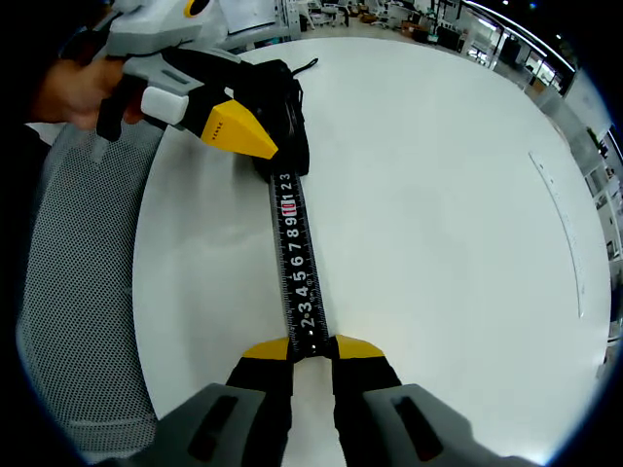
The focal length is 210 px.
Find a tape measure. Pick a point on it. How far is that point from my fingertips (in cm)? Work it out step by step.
Where the fingertips would meet: at (320, 334), depth ≈ 12.5 cm
Tape measure: at (304, 308), depth ≈ 11.7 cm
Forward = object depth − fingertip depth = 11.7 − 12.5 = -0.8 cm
Right of the fingertips ≈ -1.0 cm
Down from the fingertips ≈ -2.1 cm
Distance = √(forward² + right² + down²) = √((-0.8)² + (-1.0)² + (-2.1)²) = 2.5 cm
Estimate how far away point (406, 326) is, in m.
0.122
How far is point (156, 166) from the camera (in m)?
0.193
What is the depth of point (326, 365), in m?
0.117
